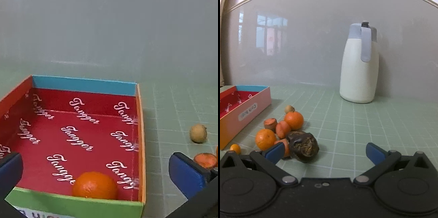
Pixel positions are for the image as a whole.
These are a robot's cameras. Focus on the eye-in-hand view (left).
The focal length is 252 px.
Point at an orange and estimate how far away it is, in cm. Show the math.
Position in the image: (95, 184)
Edge pixels: (73, 183), (118, 187)
Size in pixels = √((118 - 73)² + (187 - 183)²) = 45 px
True size ≈ 3.9 cm
Depth = focal length × true size / size in pixels = 252 × 3.9 / 45 = 21.8 cm
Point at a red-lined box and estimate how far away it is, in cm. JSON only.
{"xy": [43, 104], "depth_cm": 40.5}
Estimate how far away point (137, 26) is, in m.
0.553
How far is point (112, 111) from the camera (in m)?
0.394
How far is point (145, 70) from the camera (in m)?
0.584
